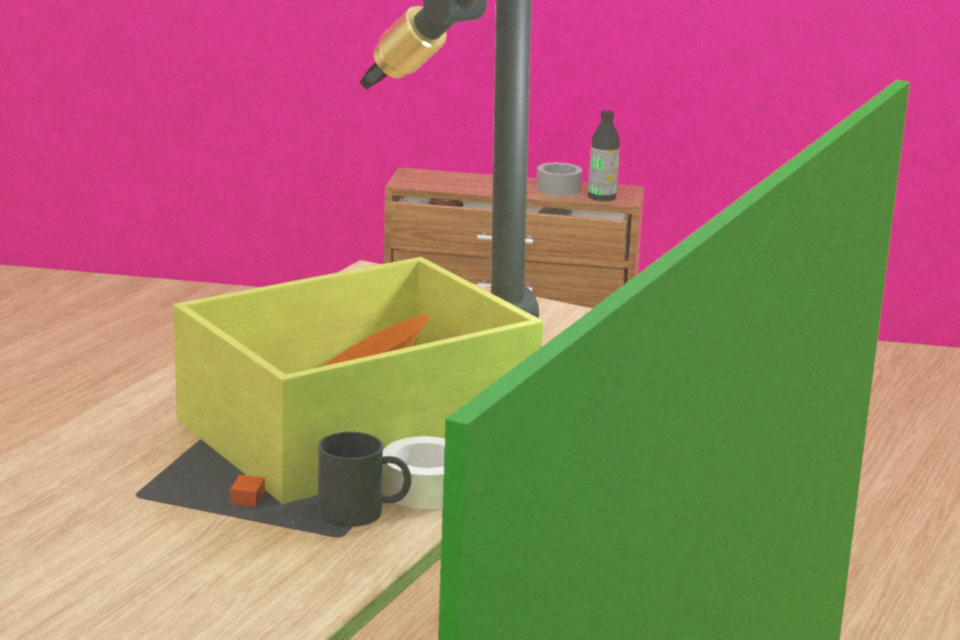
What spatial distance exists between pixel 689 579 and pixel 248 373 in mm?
614

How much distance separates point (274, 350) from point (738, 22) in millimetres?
2623

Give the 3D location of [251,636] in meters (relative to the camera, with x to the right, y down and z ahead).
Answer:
(-0.250, 0.347, 1.980)

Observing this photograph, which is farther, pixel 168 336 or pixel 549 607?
pixel 168 336

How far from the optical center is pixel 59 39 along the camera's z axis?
5.124 metres

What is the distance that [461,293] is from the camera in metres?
2.564

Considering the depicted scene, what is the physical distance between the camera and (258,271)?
5.287 m

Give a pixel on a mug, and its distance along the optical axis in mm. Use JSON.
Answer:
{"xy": [354, 479], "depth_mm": 2200}

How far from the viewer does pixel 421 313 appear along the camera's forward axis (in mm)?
2663

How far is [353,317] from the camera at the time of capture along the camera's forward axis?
2607 mm

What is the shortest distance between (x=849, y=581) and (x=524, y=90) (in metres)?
1.677

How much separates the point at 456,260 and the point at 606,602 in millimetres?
2286

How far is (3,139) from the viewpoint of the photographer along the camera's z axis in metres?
5.257

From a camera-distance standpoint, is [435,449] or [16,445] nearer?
[435,449]

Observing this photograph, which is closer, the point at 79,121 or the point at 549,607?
the point at 549,607

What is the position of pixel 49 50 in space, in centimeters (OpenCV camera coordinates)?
(-122.5, -76.7, 514.0)

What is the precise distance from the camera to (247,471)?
2342 millimetres

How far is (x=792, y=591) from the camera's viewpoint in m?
2.589
